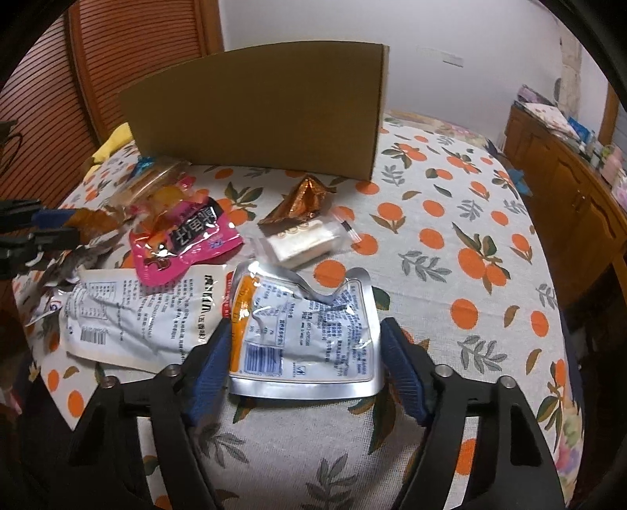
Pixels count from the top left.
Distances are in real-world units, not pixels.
- Q: distance between the point at [243, 386] and the point at [351, 379]? No need to be exact.
- 5 cm or so.
- does the camera sit more than 10 cm from the point at [489, 196]
Yes or no?
- Yes
- How far away does the point at [243, 386] sit from the point where this was shot? No need to be exact.
- I'd estimate 9 cm.
- Give the depth of the point at [351, 379] relative to the camera. No need to be exact.
- The point at [351, 379] sits about 10 cm away.
- distance from the point at [345, 77] to the point at [290, 275]? No need to be exact.
- It's about 14 cm.
- From the viewpoint of this shot, is the point at [345, 77] under 20 cm away? Yes or no?
- Yes
- Next, the distance between the point at [160, 286] and the point at [489, 196]. No need to be exact.
- About 30 cm, straight-line.
